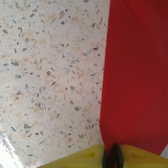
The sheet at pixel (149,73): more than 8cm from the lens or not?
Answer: Yes.
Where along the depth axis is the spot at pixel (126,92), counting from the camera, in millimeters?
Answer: It's roughly 114mm from the lens.
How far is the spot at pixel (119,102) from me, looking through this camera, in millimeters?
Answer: Depth: 114mm.
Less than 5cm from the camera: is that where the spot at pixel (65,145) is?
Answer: No.
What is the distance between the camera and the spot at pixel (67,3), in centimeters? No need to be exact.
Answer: 13cm, roughly.
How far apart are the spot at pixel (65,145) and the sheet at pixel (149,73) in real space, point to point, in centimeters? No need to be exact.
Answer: Somewhere around 6cm.
